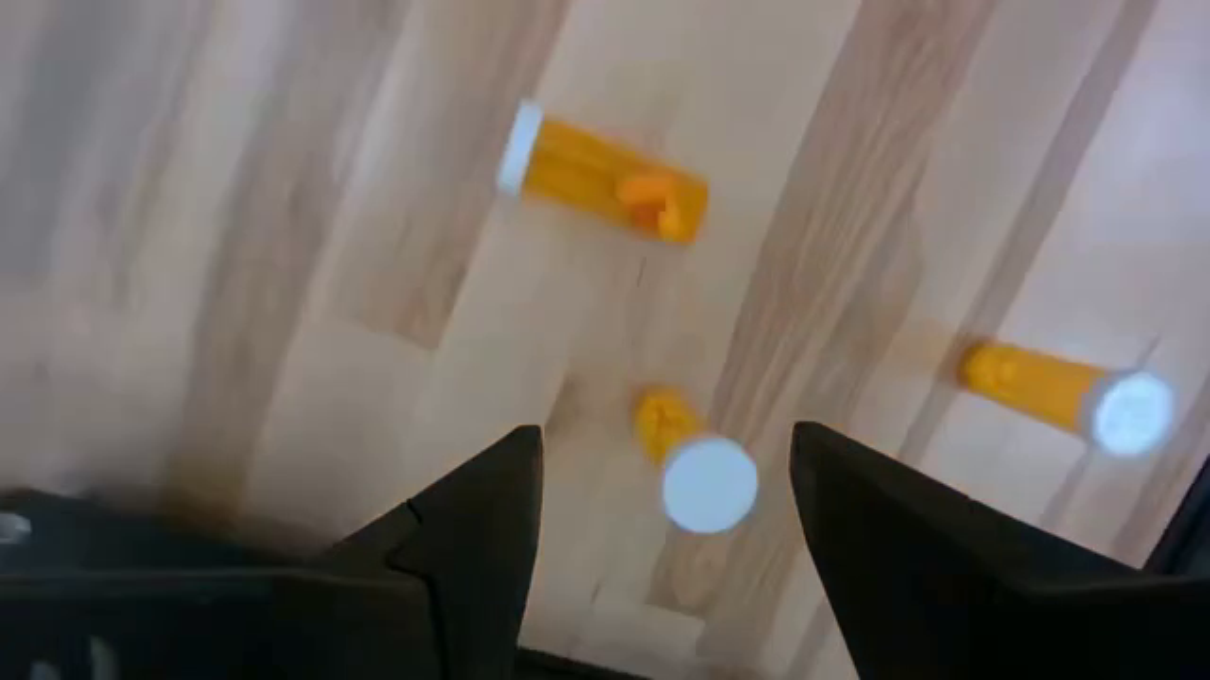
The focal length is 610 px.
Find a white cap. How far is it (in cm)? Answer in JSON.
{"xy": [711, 482], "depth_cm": 16.2}
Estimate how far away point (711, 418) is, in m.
0.227
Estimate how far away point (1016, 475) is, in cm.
25.6
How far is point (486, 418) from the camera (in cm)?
21.3
